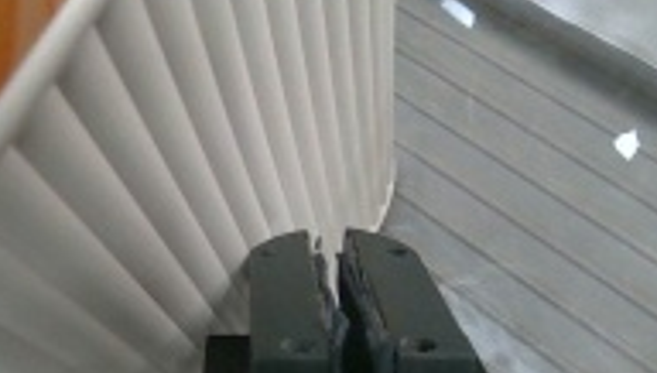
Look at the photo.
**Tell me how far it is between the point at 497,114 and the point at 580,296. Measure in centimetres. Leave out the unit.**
4.5

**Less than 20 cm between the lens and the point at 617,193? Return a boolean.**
True

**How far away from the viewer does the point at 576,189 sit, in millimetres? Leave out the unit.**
166

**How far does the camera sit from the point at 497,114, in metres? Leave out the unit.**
0.175

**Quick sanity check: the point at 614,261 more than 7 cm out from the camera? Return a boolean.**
True

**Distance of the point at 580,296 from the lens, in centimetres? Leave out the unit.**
15.6

